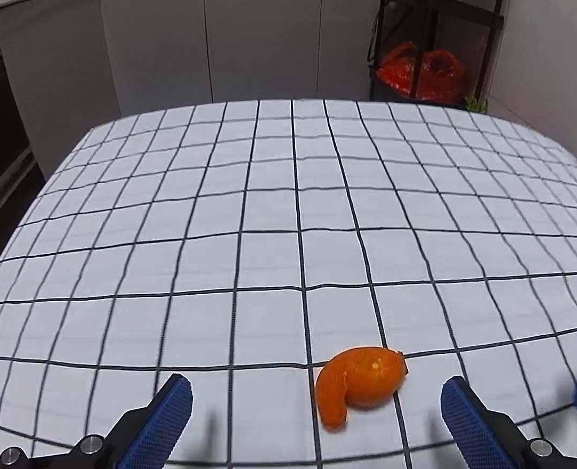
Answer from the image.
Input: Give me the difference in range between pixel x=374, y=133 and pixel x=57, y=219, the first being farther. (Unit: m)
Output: ~0.080 m
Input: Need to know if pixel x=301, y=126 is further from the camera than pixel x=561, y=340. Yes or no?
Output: yes
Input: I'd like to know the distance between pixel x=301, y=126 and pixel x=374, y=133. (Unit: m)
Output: ~0.077 m
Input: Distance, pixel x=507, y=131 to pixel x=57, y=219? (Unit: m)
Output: ~0.534 m
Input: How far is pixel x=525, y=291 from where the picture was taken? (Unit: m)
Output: ~0.173 m
